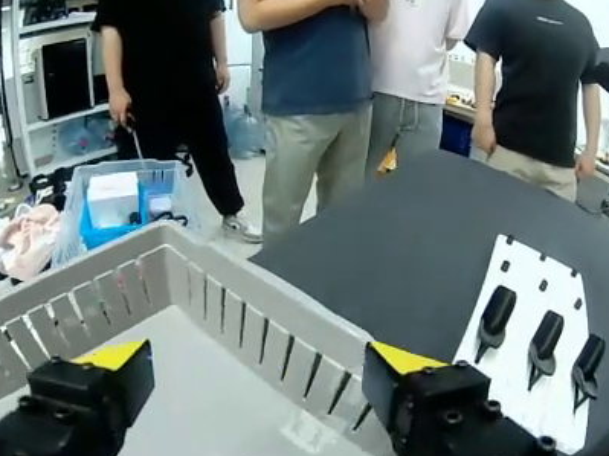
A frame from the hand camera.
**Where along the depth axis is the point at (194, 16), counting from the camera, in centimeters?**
103.5

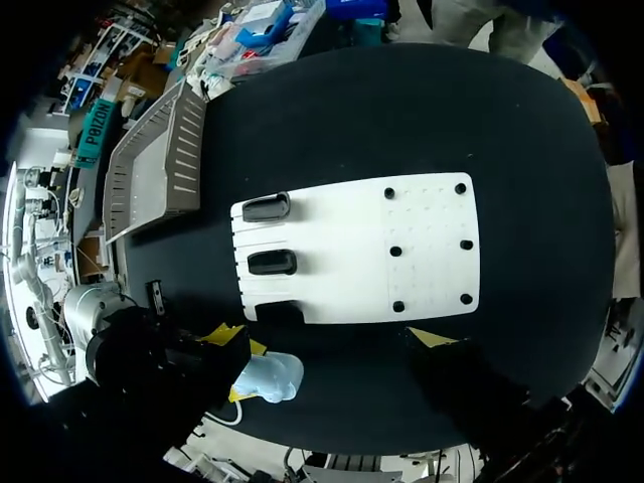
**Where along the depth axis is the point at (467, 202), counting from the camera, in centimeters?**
19.0

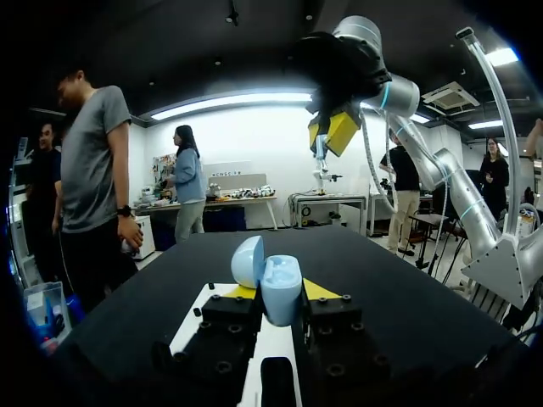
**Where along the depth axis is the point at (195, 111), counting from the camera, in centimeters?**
277.2

